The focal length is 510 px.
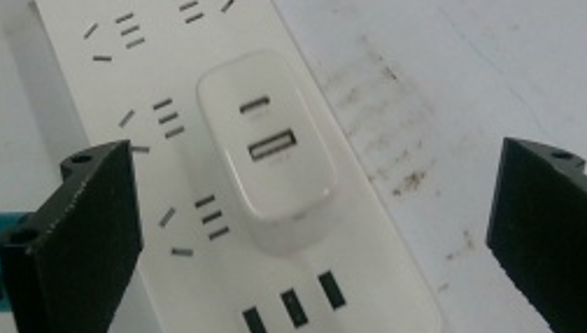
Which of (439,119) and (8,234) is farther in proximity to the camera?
(439,119)

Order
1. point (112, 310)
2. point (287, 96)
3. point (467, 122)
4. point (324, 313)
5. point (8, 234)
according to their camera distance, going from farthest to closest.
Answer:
point (467, 122) > point (287, 96) > point (324, 313) > point (112, 310) > point (8, 234)

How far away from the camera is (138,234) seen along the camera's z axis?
0.387 ft

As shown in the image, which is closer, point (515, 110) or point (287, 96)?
point (287, 96)

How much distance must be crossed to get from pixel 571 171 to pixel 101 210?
0.283 feet

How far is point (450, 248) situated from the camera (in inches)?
7.93

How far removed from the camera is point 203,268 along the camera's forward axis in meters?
0.170

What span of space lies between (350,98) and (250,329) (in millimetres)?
110

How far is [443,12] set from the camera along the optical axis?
23.8 cm

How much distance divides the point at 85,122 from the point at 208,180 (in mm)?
53

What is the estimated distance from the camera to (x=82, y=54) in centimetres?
19.9

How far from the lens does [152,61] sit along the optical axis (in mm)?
197

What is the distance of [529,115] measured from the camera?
0.221m

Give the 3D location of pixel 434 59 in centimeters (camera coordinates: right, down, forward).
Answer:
(6.2, -4.7, 23.0)

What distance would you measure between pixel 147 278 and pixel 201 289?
1.9 cm

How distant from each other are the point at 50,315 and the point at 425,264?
156 mm

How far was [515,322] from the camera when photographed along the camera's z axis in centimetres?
19.2

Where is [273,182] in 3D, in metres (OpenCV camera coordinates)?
(-0.007, 0.006, 0.179)

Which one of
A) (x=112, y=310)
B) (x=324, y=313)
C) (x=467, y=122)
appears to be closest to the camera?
(x=112, y=310)

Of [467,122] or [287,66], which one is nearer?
[287,66]

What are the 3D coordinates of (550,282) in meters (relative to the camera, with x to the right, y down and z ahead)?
(0.048, 0.022, 0.095)

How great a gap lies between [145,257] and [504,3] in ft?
0.636

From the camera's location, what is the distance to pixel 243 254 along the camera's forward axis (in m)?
0.171
